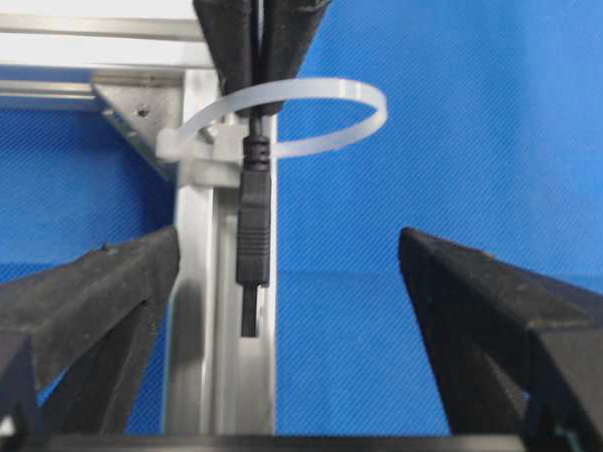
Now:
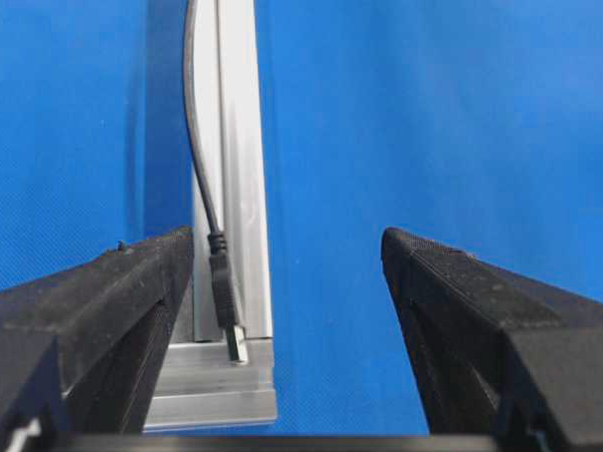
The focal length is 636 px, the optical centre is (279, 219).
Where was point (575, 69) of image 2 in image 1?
out of view
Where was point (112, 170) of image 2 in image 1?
out of view
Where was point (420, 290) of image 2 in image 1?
on the gripper
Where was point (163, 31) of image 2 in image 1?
out of view
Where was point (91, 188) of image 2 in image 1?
out of view
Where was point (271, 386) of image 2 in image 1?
out of view
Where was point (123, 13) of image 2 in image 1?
out of view
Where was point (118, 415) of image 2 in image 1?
on the gripper
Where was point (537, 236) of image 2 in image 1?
out of view
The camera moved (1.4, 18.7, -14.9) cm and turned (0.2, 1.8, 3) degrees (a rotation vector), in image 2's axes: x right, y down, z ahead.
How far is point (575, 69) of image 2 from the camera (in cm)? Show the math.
Match in image 1: out of view, so can't triangulate
Estimated depth ~ 34.2 cm
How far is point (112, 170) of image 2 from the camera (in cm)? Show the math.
Match in image 1: out of view, so can't triangulate
Estimated depth ~ 29.1 cm
